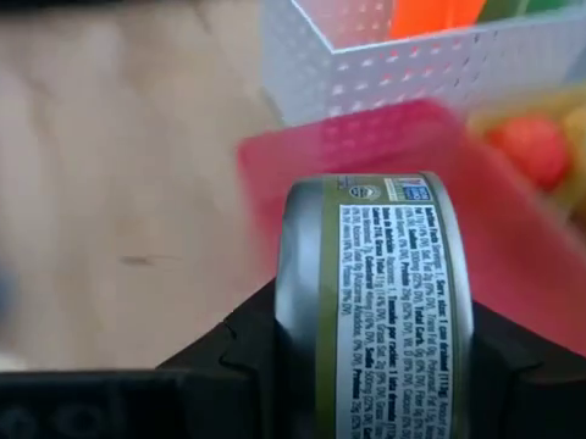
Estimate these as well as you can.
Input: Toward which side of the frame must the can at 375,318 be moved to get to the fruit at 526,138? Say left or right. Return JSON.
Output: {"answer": "right"}
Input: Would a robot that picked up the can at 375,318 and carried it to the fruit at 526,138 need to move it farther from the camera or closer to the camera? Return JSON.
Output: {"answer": "farther"}
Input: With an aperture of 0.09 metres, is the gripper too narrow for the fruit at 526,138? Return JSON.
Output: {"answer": false}
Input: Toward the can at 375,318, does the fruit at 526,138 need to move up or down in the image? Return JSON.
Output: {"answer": "down"}
